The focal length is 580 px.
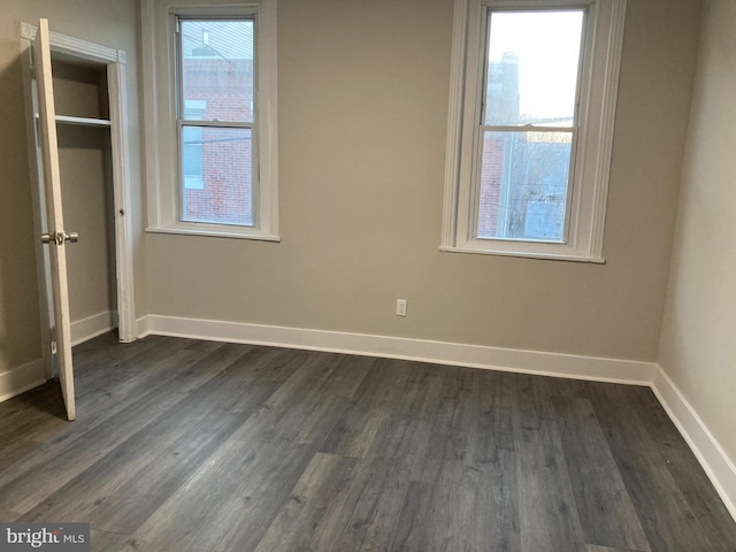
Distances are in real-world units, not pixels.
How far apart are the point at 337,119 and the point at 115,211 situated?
1668mm

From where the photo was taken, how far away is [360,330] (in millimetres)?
4156

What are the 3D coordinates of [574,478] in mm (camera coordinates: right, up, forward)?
(922, -907, 2592)

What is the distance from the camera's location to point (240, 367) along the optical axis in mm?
3828

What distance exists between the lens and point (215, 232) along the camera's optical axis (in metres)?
4.25

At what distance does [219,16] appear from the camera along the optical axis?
13.2 ft

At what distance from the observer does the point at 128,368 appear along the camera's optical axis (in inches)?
146

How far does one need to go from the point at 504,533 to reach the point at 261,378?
1895mm

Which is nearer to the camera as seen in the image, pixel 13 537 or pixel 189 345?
pixel 13 537

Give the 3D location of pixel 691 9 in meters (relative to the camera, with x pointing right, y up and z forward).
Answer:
(1.85, 1.52, 3.31)

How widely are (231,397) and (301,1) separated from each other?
258cm

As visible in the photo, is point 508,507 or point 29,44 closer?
point 508,507

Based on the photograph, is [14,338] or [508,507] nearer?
[508,507]

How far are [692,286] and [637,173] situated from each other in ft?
2.62

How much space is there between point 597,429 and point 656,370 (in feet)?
2.84

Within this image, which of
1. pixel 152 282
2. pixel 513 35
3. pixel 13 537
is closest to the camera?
pixel 13 537

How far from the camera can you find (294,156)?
13.2 ft

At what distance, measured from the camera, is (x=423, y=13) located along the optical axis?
3.69 m

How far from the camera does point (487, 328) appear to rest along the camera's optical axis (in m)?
3.94

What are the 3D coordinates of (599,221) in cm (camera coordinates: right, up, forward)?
(145, 34, 363)

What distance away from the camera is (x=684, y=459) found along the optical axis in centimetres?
279

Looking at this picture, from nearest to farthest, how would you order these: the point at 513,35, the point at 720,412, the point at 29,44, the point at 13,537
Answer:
the point at 13,537
the point at 720,412
the point at 29,44
the point at 513,35

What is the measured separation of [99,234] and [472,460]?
3.20 metres
